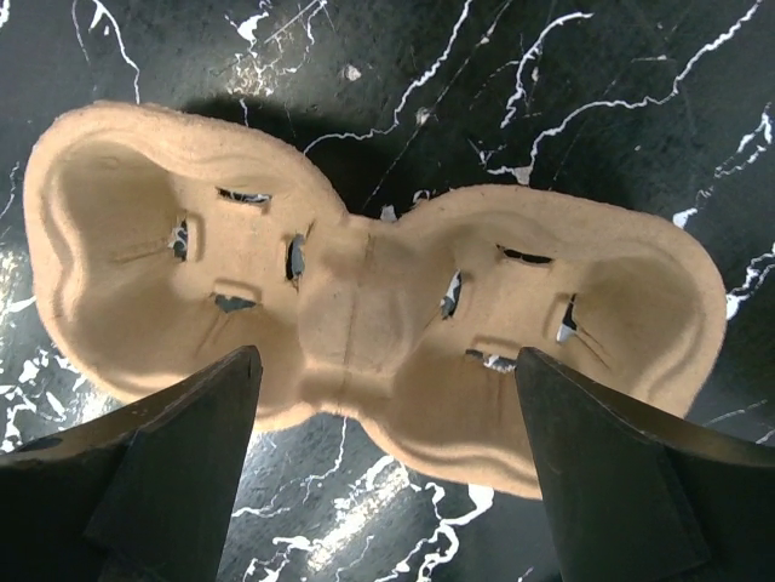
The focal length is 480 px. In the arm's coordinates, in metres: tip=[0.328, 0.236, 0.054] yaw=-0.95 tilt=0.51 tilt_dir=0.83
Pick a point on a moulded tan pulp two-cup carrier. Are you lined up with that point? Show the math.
Moulded tan pulp two-cup carrier: pixel (354, 326)
Spot straight below the gripper: (386, 358)
Gap right in the image: about -0.010 m
Gap up in the image: about 0.011 m
Image right, in the arm's axes = (cos(yaw), sin(yaw)) = (cos(-0.95), sin(-0.95)) = (0.582, -0.813)
Image up, in the arm's axes = (-sin(yaw), cos(yaw)) = (0.813, 0.582)
Move = gap right * image right + gap up * image up = -0.010 * (0.582, -0.813) + 0.011 * (0.813, 0.582) = (0.003, 0.015) m
Goal = tip + move = (0.328, 0.236) + (0.003, 0.015) = (0.331, 0.251) m
Length of the move = sqrt(0.003^2 + 0.015^2) = 0.015 m
Lined up (within 0.02 m)? 0.015 < 0.02, so yes
